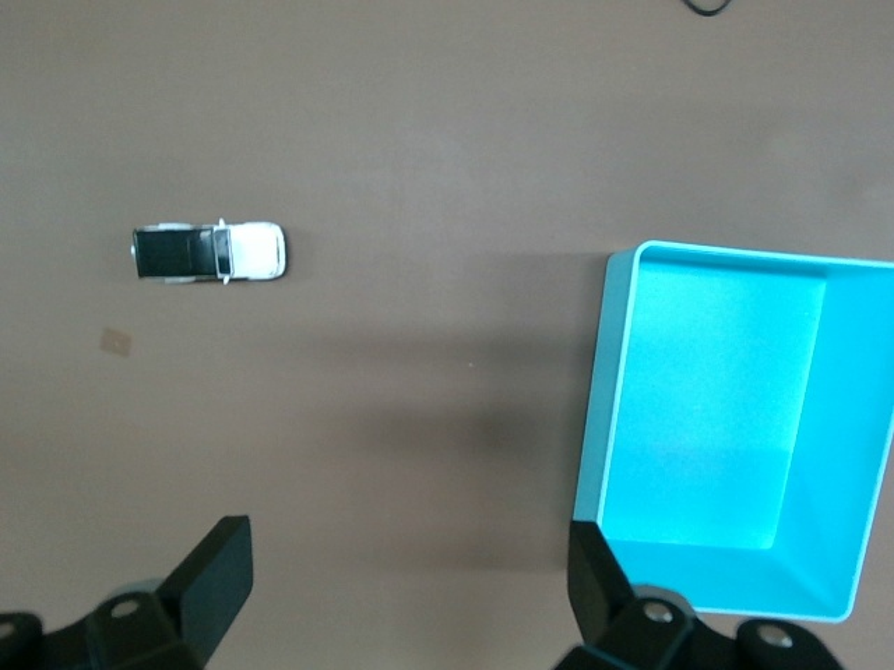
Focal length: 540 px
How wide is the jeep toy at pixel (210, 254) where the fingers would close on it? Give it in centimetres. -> 4.9
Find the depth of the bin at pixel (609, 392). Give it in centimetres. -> 46.4
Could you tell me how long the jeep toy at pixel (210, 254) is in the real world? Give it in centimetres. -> 13.6
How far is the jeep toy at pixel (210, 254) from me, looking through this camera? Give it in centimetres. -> 49.1
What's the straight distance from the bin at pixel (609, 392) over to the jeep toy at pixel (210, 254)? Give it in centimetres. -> 37.7
